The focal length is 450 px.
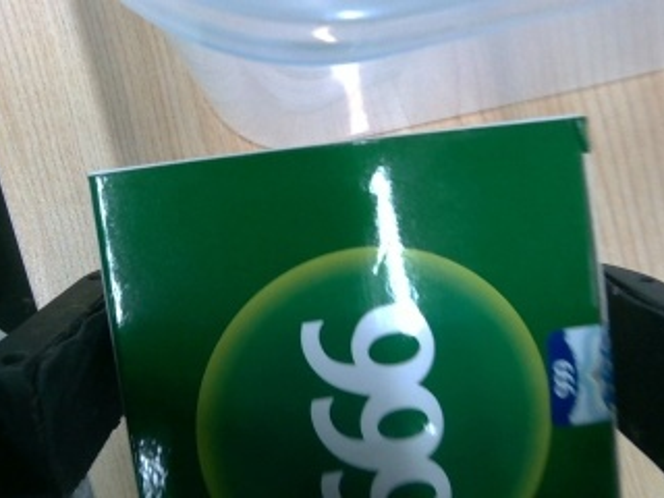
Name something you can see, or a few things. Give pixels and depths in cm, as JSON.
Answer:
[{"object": "glossy green carton", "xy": [351, 320], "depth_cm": 6.8}]

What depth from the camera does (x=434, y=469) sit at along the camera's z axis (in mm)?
70

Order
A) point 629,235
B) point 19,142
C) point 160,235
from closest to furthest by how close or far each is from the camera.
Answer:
point 160,235
point 19,142
point 629,235

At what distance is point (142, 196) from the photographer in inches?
2.42

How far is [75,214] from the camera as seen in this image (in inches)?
5.35

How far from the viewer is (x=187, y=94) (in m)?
0.139

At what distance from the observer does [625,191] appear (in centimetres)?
15.7

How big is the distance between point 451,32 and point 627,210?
0.282ft

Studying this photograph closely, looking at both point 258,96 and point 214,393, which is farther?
point 258,96

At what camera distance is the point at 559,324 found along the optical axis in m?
0.070

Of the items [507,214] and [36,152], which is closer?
[507,214]

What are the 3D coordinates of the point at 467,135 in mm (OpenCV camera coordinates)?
(20, -17, 68)

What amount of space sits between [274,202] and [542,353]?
0.048 m

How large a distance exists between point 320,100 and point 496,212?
3.54 inches

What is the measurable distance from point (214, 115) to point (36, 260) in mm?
71

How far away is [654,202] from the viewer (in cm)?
15.8

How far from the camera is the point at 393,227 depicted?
6.4cm

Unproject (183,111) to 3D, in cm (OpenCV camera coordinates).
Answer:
(-4.6, -4.3, 13.9)
